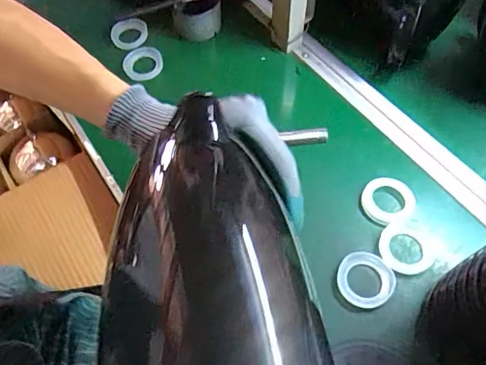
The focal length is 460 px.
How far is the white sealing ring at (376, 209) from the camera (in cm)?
54.6
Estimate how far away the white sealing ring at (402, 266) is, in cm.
51.5
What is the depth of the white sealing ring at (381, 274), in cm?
49.8
